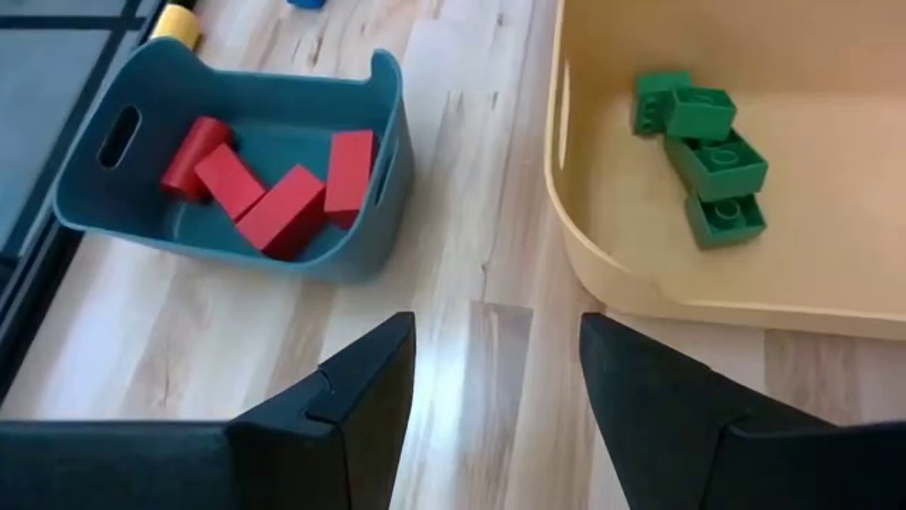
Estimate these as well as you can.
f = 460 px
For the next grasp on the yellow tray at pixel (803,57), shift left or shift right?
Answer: right
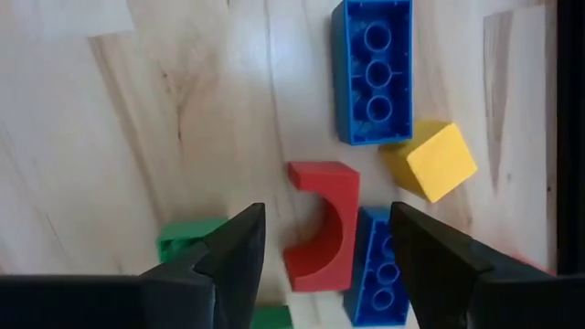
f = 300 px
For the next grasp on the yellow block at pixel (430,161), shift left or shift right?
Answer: right
